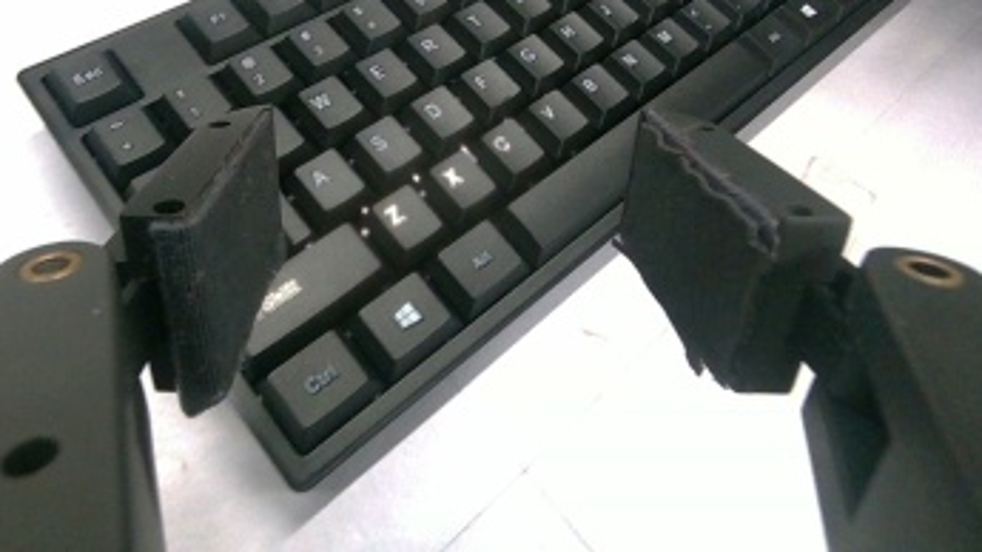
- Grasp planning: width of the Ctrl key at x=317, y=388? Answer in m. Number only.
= 0.019
